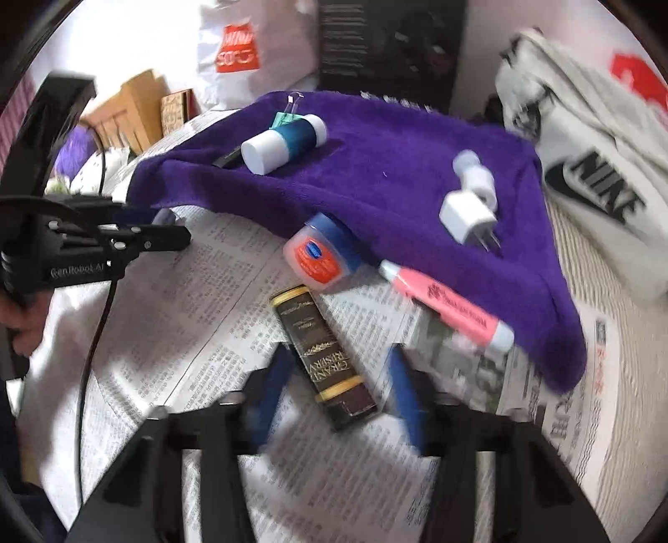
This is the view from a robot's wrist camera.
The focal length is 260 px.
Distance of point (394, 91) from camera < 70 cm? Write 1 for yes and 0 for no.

1

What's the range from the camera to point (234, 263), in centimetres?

It's 15.9 cm away.

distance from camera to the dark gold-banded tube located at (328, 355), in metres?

That's 0.116 m.

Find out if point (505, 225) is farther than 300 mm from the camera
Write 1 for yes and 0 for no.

0

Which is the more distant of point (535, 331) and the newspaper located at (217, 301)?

The newspaper located at (217, 301) is more distant.

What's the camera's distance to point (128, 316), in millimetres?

Roughly 132 mm from the viewpoint.

